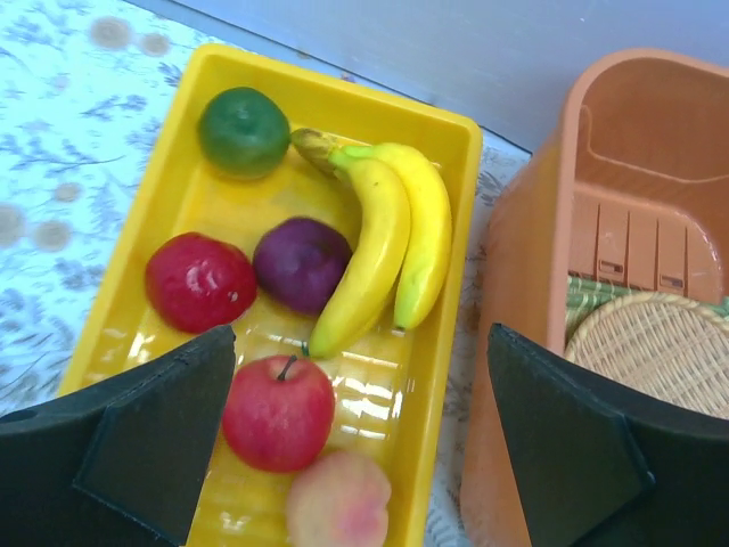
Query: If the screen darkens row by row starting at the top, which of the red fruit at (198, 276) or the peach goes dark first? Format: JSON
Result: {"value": "the red fruit"}
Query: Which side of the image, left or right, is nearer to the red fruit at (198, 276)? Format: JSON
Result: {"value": "left"}
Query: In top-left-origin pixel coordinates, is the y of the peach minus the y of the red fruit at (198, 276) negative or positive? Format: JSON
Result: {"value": "positive"}
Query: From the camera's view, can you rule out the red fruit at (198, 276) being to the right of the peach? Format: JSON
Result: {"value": "yes"}
